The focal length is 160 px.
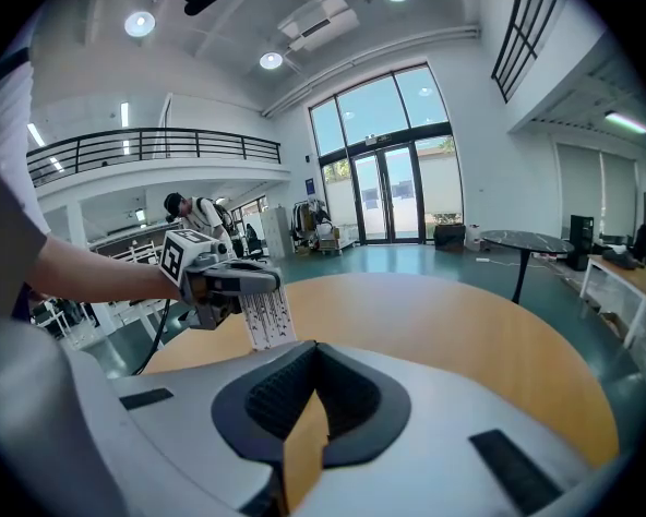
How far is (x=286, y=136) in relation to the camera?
426.4cm

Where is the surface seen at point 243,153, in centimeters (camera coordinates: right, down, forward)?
(-201.2, -273.3, 358.0)

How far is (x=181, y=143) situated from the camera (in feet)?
7.798

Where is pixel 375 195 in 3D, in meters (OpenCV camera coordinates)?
(1.297, -1.537, 3.811)

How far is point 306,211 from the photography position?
172.77 inches

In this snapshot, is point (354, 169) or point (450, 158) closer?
point (450, 158)

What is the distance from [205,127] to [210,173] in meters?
1.412

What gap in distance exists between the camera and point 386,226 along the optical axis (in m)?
3.884

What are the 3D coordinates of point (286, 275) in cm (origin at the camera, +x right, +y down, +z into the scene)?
(-73.6, 34.0, 324.2)

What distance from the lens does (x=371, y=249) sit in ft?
12.674

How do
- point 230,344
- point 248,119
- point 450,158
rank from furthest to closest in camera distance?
point 248,119
point 450,158
point 230,344

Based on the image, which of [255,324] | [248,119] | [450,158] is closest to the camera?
[255,324]

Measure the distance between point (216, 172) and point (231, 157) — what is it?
77.4cm

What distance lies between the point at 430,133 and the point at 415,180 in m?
1.080

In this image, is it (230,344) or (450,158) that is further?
(450,158)

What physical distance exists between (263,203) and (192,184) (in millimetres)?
3051

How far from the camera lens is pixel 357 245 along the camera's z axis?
4.373 m

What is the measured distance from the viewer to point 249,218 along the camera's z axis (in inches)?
249.63

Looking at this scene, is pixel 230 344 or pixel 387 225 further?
pixel 387 225

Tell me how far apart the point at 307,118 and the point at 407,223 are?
12.828 ft

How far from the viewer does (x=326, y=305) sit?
46.6 centimetres

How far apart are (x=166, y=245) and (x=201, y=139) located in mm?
4382

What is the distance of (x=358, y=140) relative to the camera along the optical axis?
3505 millimetres
